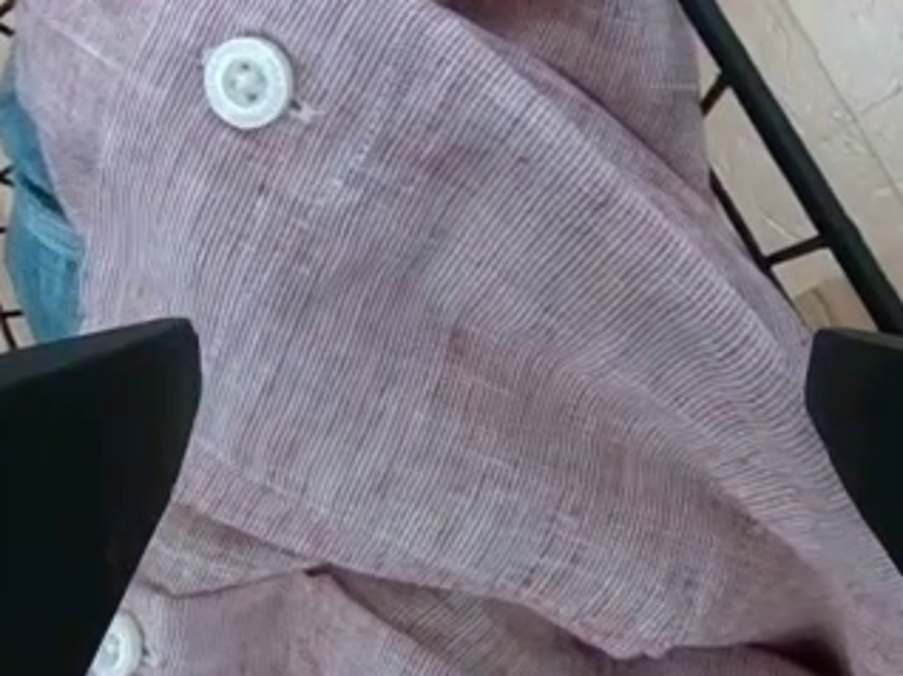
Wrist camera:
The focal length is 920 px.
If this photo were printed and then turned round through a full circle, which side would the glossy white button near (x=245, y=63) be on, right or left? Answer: left
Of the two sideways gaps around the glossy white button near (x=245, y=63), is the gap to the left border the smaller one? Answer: yes
